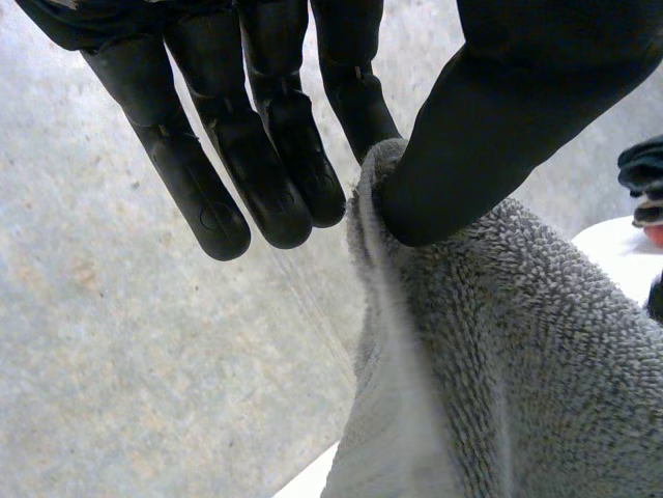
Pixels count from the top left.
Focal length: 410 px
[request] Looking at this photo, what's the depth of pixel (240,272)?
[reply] It's about 61.8 cm away.
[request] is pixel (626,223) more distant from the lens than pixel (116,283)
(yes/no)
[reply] Yes
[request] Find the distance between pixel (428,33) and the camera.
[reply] The camera is 81.6 cm from pixel (428,33).
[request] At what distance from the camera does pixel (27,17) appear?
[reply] That's 55.9 cm.
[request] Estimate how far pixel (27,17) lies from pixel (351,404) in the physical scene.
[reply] I'd say 73.5 cm.
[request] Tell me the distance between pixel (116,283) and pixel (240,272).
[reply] I'd say 17.0 cm.
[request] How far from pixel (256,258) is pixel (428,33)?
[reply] 57.9 cm
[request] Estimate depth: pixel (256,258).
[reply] It's 63.0 cm away.
